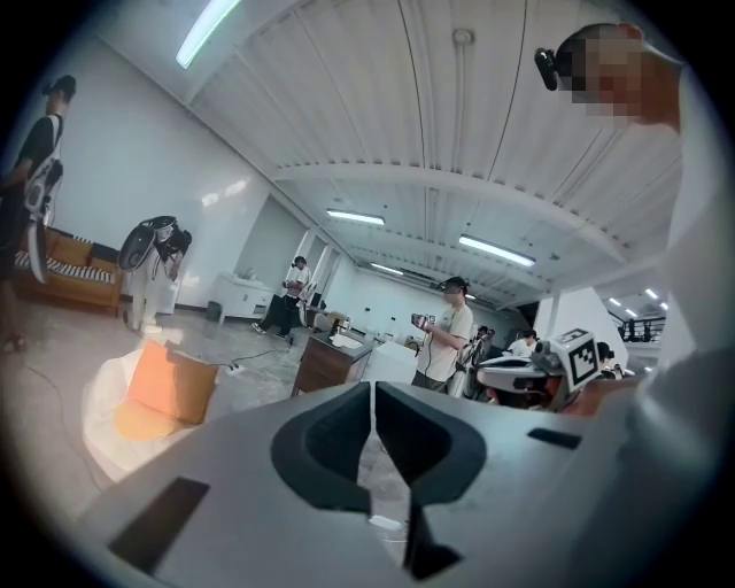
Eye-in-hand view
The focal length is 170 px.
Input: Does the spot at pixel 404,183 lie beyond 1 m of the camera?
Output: yes
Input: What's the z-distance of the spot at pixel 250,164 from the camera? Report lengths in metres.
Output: 2.353
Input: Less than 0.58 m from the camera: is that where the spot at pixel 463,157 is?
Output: no
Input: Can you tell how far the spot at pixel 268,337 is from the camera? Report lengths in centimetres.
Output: 291.8
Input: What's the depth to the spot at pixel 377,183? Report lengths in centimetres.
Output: 235.5
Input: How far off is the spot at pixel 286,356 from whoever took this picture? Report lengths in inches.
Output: 99.0
